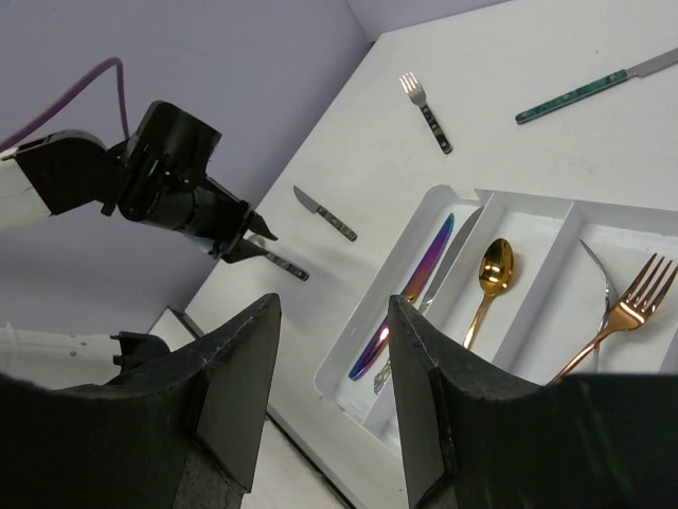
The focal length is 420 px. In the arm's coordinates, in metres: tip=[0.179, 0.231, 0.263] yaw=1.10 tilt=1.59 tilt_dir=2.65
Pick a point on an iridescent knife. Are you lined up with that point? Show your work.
Iridescent knife: at (415, 285)
Going straight down, the gripper lands at: (552, 461)
Offset right in the image ≈ -0.085 m
Offset up in the image ≈ 0.189 m
Image right, in the arm's axes = (cos(yaw), sin(yaw)) = (cos(1.10), sin(1.10)) = (0.454, 0.891)
Image up, in the arm's axes = (-sin(yaw), cos(yaw)) = (-0.891, 0.454)
Move = offset right * image right + offset up * image up = -0.085 * (0.454, 0.891) + 0.189 * (-0.891, 0.454) = (-0.207, 0.010) m
Goal = tip + move = (0.179, 0.231) + (-0.207, 0.010) = (-0.028, 0.241) m
Distance to move = sqrt((-0.207)^2 + 0.010^2) = 0.207 m
Lined up (within 0.02 m)? 0.207 >= 0.02, so no
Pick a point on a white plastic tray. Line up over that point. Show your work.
White plastic tray: at (535, 326)
Going straight down, the gripper lands at: (552, 461)
Offset right in the image ≈ 0.019 m (measured in the arm's xy plane; from this camera angle, the point appears left of the landing spot)
Offset up in the image ≈ 0.104 m
Image right, in the arm's axes = (cos(yaw), sin(yaw)) = (cos(1.10), sin(1.10)) = (0.454, 0.891)
Image up, in the arm's axes = (-sin(yaw), cos(yaw)) = (-0.891, 0.454)
Move = offset right * image right + offset up * image up = 0.019 * (0.454, 0.891) + 0.104 * (-0.891, 0.454) = (-0.084, 0.064) m
Goal = tip + move = (0.179, 0.231) + (-0.084, 0.064) = (0.095, 0.295) m
Distance to move = sqrt((-0.084)^2 + 0.064^2) = 0.106 m
Lined up before moving (within 0.02 m)? 0.106 >= 0.02, so no
